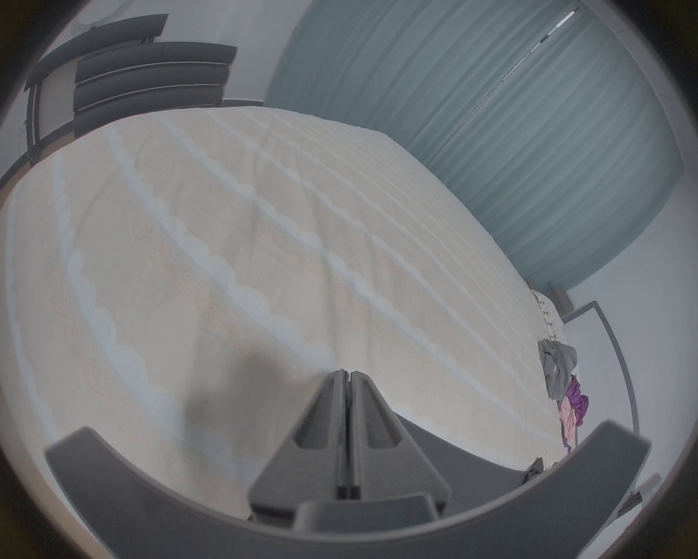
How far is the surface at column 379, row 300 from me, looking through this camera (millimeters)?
It's roughly 174 mm from the lens.
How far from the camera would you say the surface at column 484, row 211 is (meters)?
Roughly 1.198 m from the viewpoint.
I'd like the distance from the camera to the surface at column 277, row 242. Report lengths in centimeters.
14.7 cm or so.
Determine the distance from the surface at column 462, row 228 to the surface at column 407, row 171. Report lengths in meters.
Roughly 0.267 m in a straight line.
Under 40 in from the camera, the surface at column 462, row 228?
yep
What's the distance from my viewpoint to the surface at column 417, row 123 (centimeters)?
105.4 cm, roughly.
